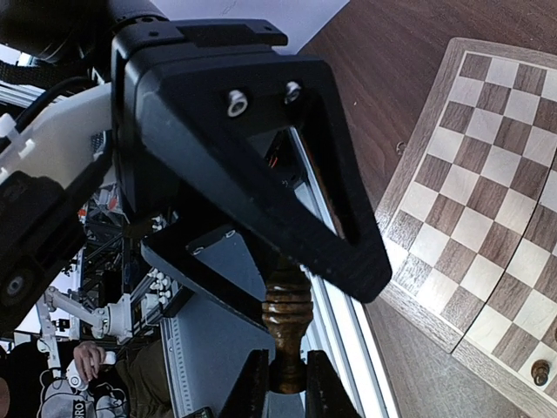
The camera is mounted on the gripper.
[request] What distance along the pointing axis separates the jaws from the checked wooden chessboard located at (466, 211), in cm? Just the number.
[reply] 13.9
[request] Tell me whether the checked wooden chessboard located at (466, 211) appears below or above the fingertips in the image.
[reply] above
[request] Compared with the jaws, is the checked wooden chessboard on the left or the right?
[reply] right
